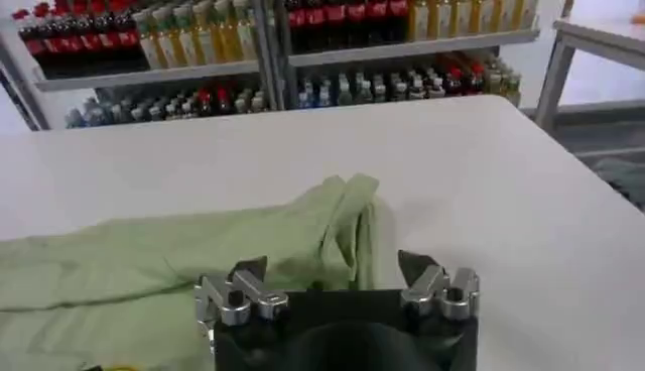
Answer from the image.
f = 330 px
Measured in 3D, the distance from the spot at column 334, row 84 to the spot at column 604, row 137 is 1.70 m.
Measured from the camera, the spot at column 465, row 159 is 0.40 m away.
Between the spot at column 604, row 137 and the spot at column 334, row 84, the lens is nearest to the spot at column 334, row 84.
